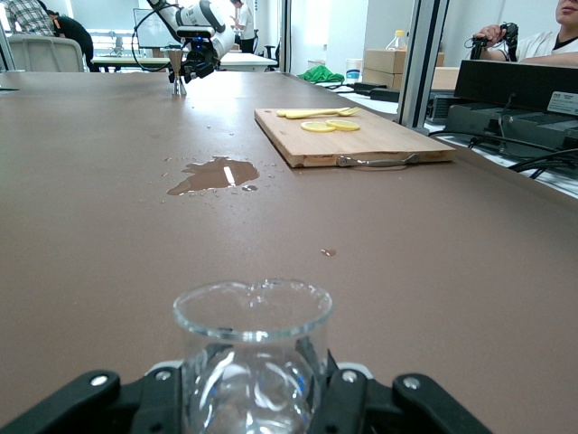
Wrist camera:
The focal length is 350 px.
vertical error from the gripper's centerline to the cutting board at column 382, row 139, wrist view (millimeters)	up: 135
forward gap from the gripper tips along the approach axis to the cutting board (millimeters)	377
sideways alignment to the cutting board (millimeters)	right: 151
